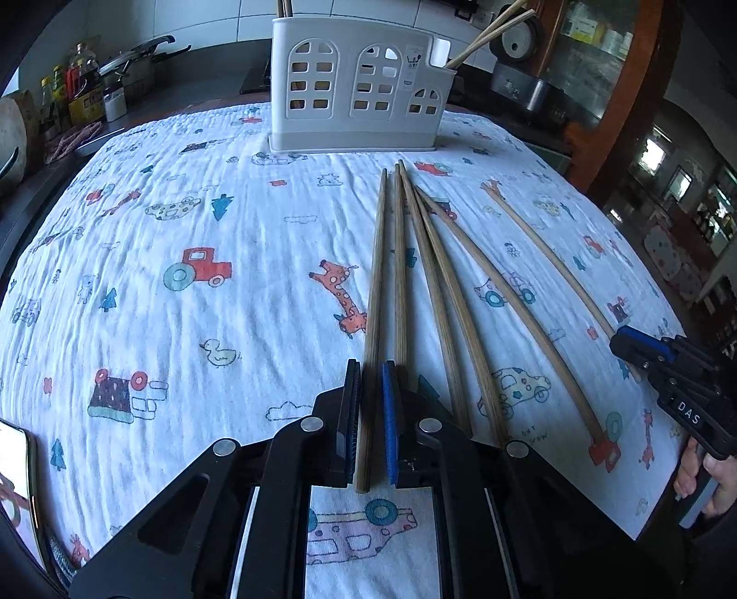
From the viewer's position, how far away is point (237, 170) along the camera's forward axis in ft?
0.711

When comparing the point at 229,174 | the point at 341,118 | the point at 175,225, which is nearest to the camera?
the point at 175,225

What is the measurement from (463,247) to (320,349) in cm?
12.5

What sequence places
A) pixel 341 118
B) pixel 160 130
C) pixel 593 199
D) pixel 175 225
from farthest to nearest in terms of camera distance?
1. pixel 593 199
2. pixel 160 130
3. pixel 341 118
4. pixel 175 225

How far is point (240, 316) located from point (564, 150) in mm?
1155

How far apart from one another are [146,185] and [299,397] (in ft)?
0.828

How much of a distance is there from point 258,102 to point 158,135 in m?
0.179

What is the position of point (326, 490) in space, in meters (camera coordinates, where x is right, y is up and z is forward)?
(-0.018, -0.077, 0.094)

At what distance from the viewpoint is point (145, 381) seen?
10.1 cm

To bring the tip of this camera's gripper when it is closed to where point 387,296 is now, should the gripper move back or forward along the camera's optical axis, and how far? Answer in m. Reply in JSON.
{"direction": "forward", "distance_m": 0.026}

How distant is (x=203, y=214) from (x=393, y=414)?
18.7 centimetres

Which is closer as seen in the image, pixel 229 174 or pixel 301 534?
pixel 301 534

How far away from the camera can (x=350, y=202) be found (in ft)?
0.671

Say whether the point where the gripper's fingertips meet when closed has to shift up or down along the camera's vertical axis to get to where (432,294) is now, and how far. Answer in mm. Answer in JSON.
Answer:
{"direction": "up", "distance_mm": 37}

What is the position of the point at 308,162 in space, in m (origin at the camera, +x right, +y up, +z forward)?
(-0.058, 0.125, 0.238)

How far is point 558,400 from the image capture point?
0.130 m

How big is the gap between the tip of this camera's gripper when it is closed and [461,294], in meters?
0.073

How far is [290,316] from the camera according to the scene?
139 mm

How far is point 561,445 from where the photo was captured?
11.4 cm

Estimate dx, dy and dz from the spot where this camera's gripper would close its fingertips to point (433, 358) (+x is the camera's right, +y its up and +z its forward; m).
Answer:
(0.031, 0.004, 0.007)

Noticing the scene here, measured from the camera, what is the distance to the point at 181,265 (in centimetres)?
14.5

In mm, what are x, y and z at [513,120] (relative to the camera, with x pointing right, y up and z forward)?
(465, 580, 714)

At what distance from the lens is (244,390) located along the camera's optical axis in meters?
0.112

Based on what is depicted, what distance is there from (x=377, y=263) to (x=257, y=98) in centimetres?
45.0

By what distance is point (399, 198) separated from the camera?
209 mm

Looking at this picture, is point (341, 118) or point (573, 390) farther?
point (341, 118)

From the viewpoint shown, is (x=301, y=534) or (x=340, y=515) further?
(x=340, y=515)
